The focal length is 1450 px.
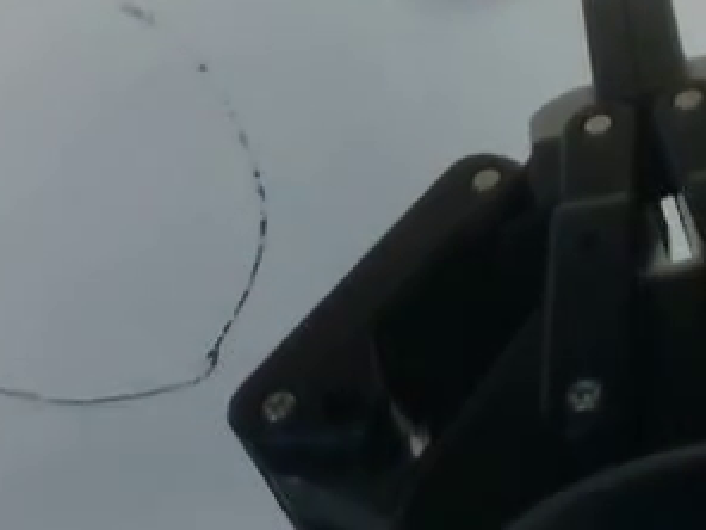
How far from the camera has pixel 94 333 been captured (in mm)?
473

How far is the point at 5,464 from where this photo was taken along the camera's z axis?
1.645 ft

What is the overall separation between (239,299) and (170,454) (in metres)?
0.069

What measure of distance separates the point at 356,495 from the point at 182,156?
28.5 centimetres

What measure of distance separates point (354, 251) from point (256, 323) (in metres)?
0.042

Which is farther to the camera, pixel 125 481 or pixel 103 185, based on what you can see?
pixel 125 481

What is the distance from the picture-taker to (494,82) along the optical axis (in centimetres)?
43.4

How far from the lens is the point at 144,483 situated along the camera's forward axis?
20.18 inches

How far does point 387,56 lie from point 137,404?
0.150m

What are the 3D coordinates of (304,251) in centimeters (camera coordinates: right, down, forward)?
(-1.5, -0.4, 46.3)

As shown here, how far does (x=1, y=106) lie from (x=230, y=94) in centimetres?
6.5

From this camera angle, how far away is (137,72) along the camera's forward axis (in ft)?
1.389

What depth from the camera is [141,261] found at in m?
0.460

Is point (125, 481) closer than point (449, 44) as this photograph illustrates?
No

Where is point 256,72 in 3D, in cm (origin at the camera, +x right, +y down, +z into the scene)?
(-2.8, -5.6, 42.6)

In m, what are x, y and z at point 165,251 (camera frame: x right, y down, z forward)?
(-0.058, -0.004, 0.458)

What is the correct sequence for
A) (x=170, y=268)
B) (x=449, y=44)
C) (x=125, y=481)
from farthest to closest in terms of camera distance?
(x=125, y=481) → (x=170, y=268) → (x=449, y=44)

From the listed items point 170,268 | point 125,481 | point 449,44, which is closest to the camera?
point 449,44

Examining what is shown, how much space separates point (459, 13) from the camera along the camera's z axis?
0.421 metres

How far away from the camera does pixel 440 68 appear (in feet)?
1.410

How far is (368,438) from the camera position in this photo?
6.38 inches
